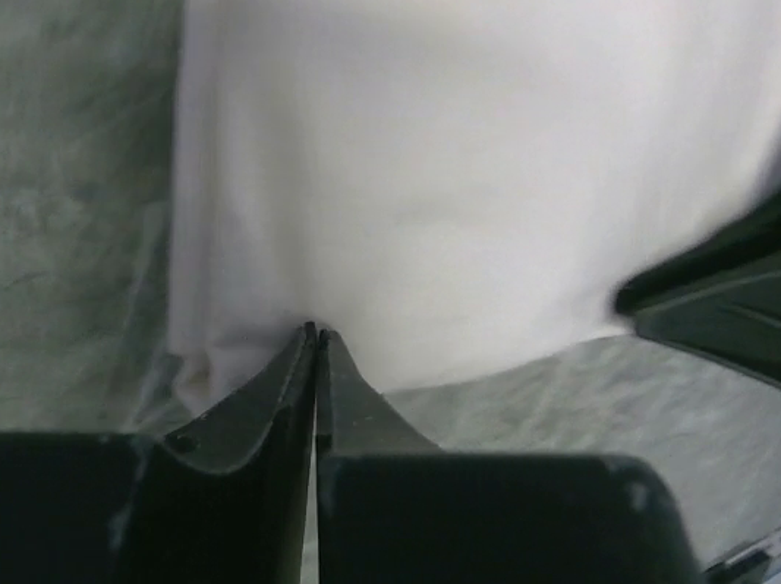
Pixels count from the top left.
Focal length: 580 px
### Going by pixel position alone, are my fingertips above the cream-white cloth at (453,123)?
No.

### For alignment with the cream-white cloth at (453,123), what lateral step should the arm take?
It's 3.6 centimetres right.

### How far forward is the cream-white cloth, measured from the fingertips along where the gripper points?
Looks like 4.9 centimetres.

